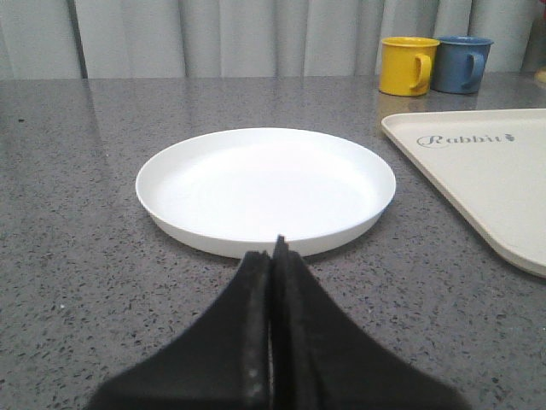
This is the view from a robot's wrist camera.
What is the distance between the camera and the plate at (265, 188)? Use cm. 32.1 centimeters
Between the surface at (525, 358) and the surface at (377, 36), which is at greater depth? The surface at (377, 36)
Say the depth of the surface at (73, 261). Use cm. 24.1 centimeters
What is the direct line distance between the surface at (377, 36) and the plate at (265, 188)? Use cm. 47.4 centimeters
